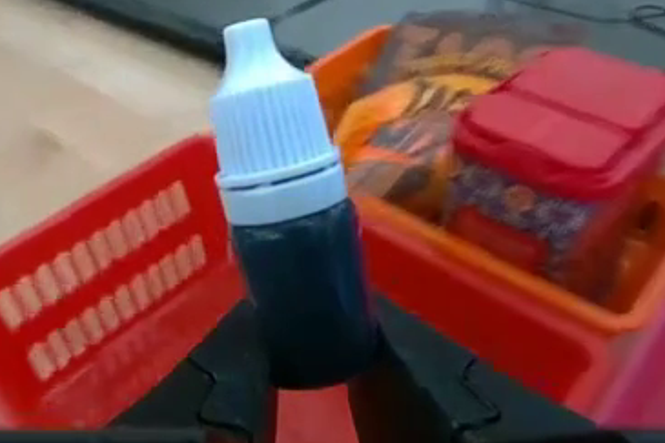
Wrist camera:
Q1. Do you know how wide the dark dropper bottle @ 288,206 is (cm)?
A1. 1.7 cm

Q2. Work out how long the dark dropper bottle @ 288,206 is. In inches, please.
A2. 2.1 in

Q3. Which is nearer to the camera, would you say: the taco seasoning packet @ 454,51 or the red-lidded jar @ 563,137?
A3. the red-lidded jar

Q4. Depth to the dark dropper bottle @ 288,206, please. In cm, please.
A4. 7.7 cm

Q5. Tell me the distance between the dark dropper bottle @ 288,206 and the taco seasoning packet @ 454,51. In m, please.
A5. 0.202 m

